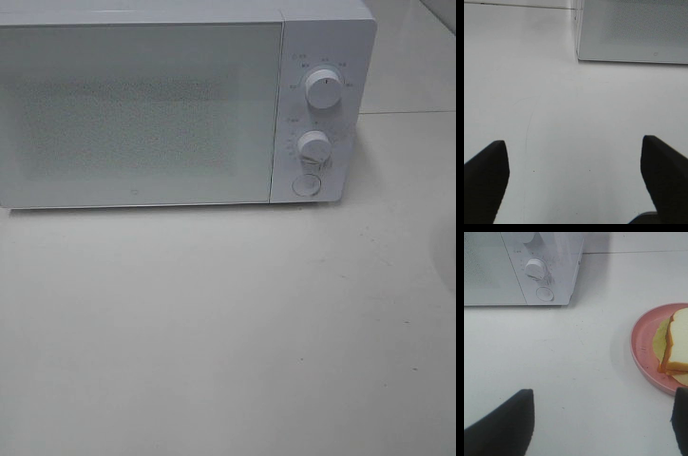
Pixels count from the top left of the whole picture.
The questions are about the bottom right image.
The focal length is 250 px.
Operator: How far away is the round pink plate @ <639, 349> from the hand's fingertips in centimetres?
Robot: 34.5
